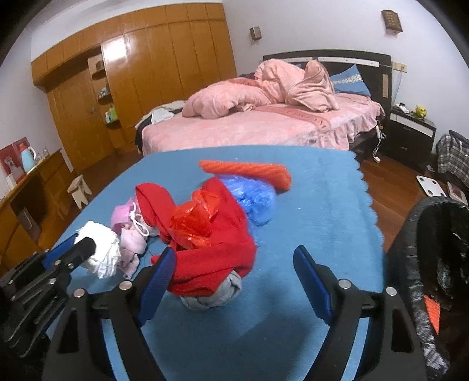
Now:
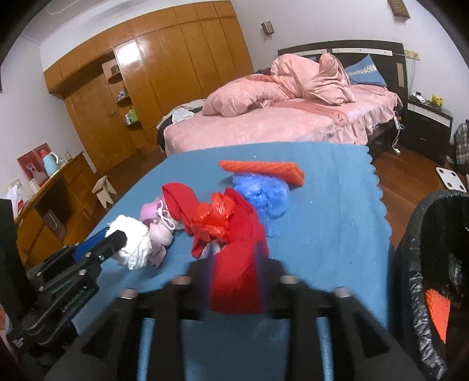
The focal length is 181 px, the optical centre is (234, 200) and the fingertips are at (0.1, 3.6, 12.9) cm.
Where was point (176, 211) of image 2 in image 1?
[150, 215]
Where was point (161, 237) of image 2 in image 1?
[133, 245]
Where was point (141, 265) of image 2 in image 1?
[110, 274]
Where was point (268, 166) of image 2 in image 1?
[254, 167]
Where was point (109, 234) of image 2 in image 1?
[78, 240]
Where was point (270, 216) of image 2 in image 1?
[256, 223]
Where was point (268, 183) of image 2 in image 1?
[253, 187]
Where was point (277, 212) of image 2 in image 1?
[263, 219]
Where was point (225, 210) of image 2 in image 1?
[208, 210]
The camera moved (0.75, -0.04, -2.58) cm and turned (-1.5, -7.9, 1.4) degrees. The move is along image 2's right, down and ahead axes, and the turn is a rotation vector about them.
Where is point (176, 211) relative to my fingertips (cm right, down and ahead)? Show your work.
Same point in image 1: (150, 215)
Lens distortion: small
Without the rotation = (150, 215) rotated by (1.5, 7.9, -1.4) degrees = (179, 211)
Parallax in x = 179 - 176 = 3 px, too small to triangulate
Estimated depth ~ 23.3 cm
Right of the camera ~ -7.8 cm
Down from the camera ~ 1.5 cm
Offset = (right, down, depth) - fingertips = (-7.8, 1.5, 23.3) - (0.1, 3.6, 12.9) = (-7.9, -2.1, 10.4) cm
If I closed now, would that point be between the fingertips? no
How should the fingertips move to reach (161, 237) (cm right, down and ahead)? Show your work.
Same point in image 1: (133, 245)
Lens distortion: too large to triangulate
Estimated depth ~ 23.4 cm
Right of the camera ~ -10.2 cm
Down from the camera ~ 5.3 cm
Offset = (right, down, depth) - fingertips = (-10.2, 5.3, 23.4) - (0.1, 3.6, 12.9) = (-10.3, 1.7, 10.5) cm
If I closed now, would that point be between the fingertips? no
